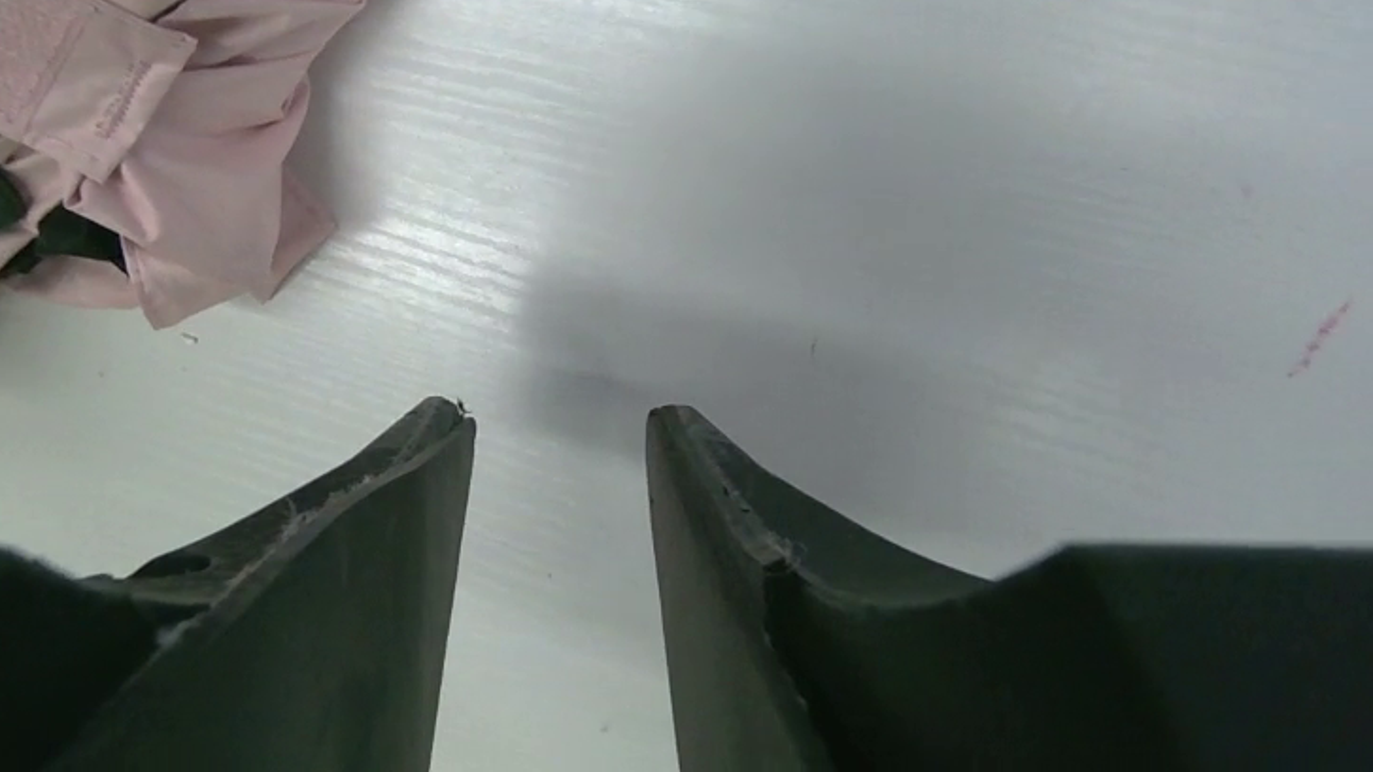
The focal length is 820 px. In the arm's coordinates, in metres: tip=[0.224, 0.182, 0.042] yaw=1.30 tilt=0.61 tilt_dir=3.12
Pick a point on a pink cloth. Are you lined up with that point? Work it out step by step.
Pink cloth: at (55, 17)
Where the gripper would land if lowered straight down: (585, 352)
Offset right in the image ≈ -0.075 m
Offset up in the image ≈ 0.068 m
Image right, in the arm's axes = (cos(yaw), sin(yaw)) = (cos(1.30), sin(1.30)) = (0.267, 0.964)
Image up, in the arm's axes = (-sin(yaw), cos(yaw)) = (-0.964, 0.267)
Move = offset right · image right + offset up · image up = -0.075 · (0.267, 0.964) + 0.068 · (-0.964, 0.267) = (-0.086, -0.054) m
Target = tip + move = (0.224, 0.182) + (-0.086, -0.054) = (0.138, 0.128) m
Distance to move = √((-0.086)² + (-0.054)²) = 0.102 m
Lined up (within 0.02 m)? 0.102 ≥ 0.02, so no
